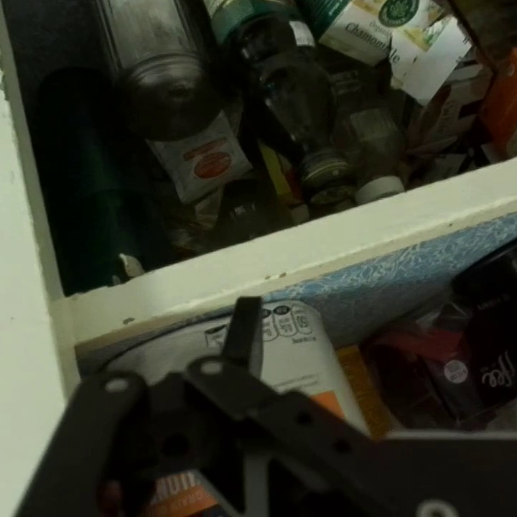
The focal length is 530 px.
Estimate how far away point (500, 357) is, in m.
0.357
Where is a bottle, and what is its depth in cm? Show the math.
Location: (156, 44)
Endpoints: (113, 74), (209, 56)
Size in pixels = sqrt((209 - 113)^2 + (74 - 56)^2) = 98 px
True size ≈ 6.2 cm
Depth = focal length * true size / size in pixels = 530 * 6.2 / 98 = 33.5 cm
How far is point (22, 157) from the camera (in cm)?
23.4
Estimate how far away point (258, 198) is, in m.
0.494
